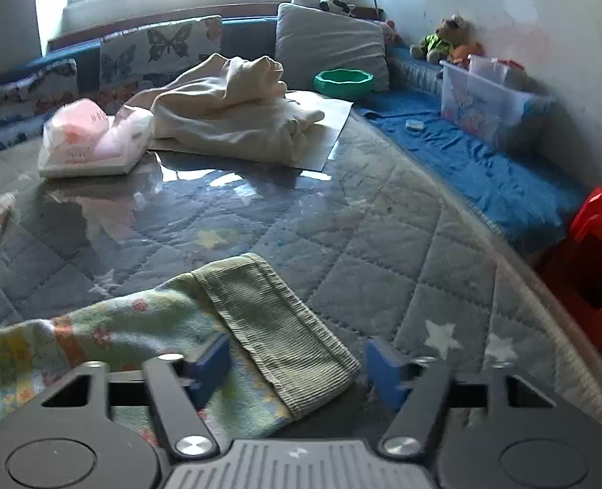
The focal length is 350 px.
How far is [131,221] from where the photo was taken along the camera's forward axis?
0.253m

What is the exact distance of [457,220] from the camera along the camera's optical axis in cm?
26.7

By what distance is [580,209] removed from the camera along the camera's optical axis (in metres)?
0.806

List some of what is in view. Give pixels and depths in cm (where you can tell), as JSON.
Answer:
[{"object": "glossy quilted table", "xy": [345, 232], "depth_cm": 24.9}, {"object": "green bowl", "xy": [342, 82], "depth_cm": 155.2}, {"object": "pale green flower-print garment", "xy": [74, 355], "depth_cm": 14.0}, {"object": "clear storage box", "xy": [488, 103]}]

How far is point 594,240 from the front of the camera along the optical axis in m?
0.780

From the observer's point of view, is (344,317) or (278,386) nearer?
(278,386)

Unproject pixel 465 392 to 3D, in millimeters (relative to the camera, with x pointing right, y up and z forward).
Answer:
(42, -37, 77)

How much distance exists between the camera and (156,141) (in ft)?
1.153

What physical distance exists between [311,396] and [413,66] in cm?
177.1

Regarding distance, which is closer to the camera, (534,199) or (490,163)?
(534,199)

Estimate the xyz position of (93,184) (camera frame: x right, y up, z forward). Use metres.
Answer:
(-0.201, 0.060, 0.299)

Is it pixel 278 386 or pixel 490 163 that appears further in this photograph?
pixel 490 163

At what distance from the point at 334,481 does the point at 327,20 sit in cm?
198.8

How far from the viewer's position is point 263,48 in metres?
1.666

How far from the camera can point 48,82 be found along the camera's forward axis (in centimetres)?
128.1

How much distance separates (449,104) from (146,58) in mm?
1400

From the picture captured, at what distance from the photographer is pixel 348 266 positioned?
0.728 ft

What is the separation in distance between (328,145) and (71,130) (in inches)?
10.78
